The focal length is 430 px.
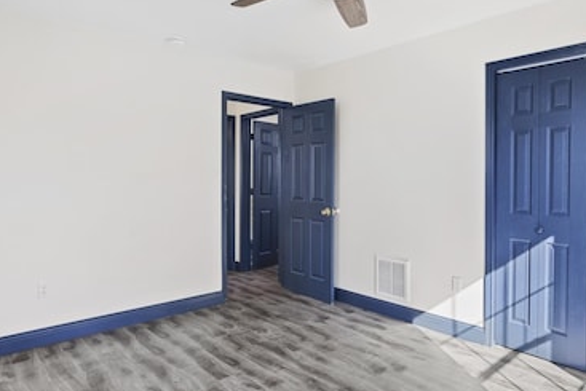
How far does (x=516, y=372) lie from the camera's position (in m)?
2.77

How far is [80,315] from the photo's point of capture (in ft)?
12.1

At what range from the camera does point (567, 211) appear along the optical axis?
2763 mm

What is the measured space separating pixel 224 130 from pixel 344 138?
4.06 feet

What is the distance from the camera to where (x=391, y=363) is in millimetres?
2986

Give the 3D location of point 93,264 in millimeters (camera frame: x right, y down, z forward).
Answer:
(-1645, 565, 3735)

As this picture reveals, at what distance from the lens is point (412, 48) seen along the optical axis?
12.0 ft

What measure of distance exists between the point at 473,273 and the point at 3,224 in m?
3.57

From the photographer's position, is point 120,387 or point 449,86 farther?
point 449,86

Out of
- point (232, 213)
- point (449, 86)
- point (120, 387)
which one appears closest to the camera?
point (120, 387)

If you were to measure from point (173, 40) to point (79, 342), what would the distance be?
2.63 meters

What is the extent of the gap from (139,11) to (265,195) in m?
3.28

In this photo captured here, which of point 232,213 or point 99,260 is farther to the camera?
point 232,213

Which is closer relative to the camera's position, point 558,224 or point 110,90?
point 558,224

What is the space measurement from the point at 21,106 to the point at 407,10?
117 inches

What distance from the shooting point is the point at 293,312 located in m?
4.18

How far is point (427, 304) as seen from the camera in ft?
11.8

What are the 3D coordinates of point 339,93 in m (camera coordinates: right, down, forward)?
(0.50, -1.07, 4.39)

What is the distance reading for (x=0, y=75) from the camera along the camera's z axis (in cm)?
328

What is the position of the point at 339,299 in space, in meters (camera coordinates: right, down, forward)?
(0.50, 1.07, 4.42)

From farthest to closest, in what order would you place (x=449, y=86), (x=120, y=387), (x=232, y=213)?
(x=232, y=213) → (x=449, y=86) → (x=120, y=387)

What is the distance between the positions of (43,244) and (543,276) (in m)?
3.75

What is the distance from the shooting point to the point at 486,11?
2974mm
